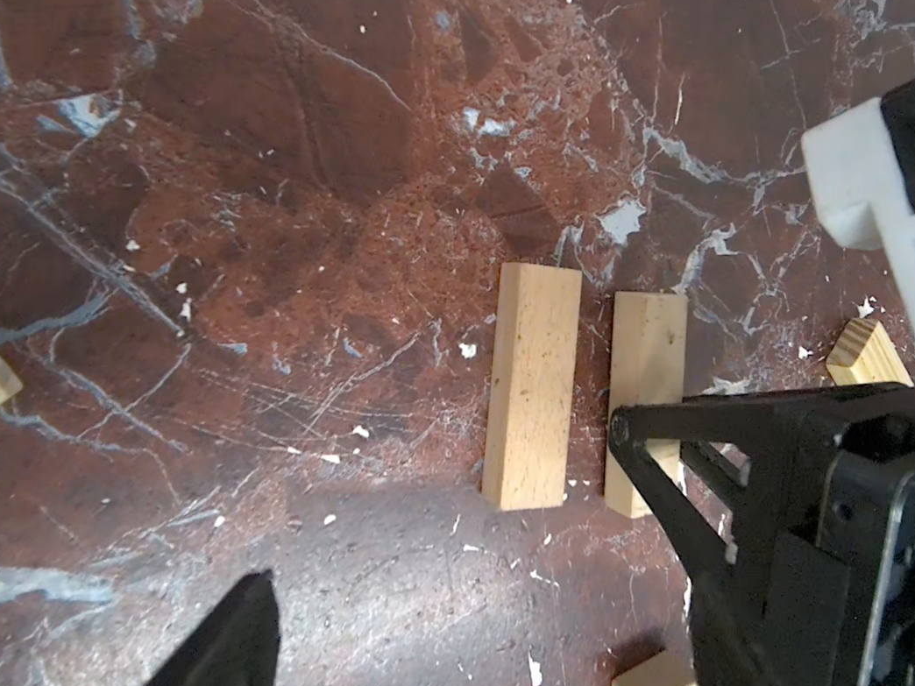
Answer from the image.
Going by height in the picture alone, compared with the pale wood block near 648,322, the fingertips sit lower.
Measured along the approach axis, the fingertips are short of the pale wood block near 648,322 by 5.0in.
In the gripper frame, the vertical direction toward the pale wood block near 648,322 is down.
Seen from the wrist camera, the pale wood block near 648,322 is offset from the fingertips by 2.4in right.
